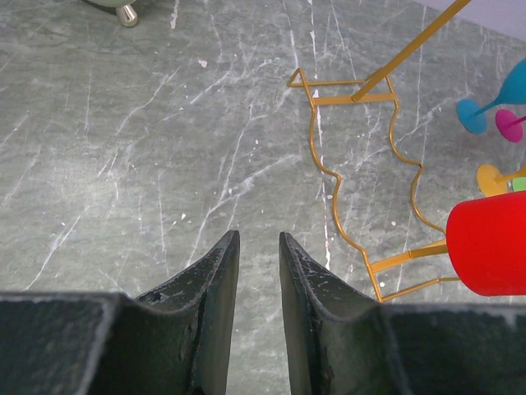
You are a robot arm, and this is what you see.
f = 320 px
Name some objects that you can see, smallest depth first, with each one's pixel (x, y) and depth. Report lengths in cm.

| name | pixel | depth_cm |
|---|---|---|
| red cylinder | [486, 237] | 24.6 |
| green plastic object | [519, 184] | 60.3 |

